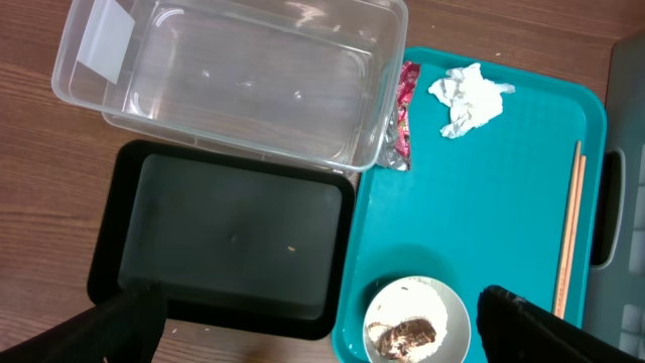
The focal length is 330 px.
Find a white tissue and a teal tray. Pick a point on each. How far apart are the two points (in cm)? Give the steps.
White tissue: at (467, 92), depth ≈ 40.2 cm
Teal tray: at (460, 218), depth ≈ 41.8 cm
Offset across the image ≈ 15.7 cm
Depth offset = 41.8 − 40.2 = 1.6 cm
Straight-line distance = √(offset across the image² + depth offset²) = √(15.7² + 1.6²) = 15.8 cm
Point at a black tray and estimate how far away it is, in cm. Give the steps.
Position in the image: (225, 227)
Edge pixels: (103, 219), (343, 262)
Span in pixels = √((343 − 103)² + (262 − 219)²) = 244 px
Physical span ≈ 27.6 cm
Depth = focal length × physical span ÷ span in pixels = 330 × 27.6 ÷ 244 = 37.3 cm
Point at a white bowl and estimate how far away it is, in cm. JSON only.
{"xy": [460, 338], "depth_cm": 37.4}
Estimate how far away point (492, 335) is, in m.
0.088
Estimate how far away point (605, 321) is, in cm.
38.6
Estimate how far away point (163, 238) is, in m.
0.391
